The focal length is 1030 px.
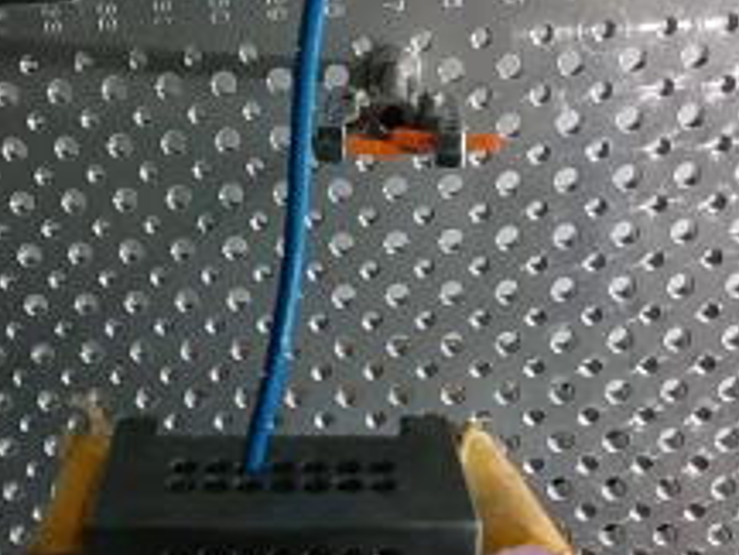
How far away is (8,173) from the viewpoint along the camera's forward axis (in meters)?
0.375

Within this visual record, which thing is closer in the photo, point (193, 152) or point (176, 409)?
point (193, 152)

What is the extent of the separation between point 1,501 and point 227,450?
33.4 cm

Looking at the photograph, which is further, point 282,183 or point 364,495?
point 282,183

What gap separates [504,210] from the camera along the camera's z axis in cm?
37.8

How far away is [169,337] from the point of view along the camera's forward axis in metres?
0.392

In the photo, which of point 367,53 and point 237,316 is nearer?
point 367,53

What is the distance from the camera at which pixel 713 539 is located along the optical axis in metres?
0.414

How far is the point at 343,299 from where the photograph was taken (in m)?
0.393

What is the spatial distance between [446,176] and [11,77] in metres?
0.161

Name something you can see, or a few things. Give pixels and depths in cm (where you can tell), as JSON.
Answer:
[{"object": "orange-marked clip", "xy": [402, 142], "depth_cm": 21.4}, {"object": "blue cable", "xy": [299, 196]}, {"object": "dark connector", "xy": [289, 522], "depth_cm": 10.2}]

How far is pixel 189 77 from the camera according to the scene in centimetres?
36.6

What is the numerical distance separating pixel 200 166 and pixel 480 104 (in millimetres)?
102

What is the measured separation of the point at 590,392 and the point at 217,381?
0.465 ft

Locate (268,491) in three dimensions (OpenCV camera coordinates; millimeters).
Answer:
(-11, 23, 108)

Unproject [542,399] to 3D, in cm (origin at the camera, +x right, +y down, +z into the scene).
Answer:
(6.5, 4.6, 39.8)

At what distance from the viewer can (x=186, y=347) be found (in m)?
0.395

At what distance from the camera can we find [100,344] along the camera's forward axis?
1.290ft
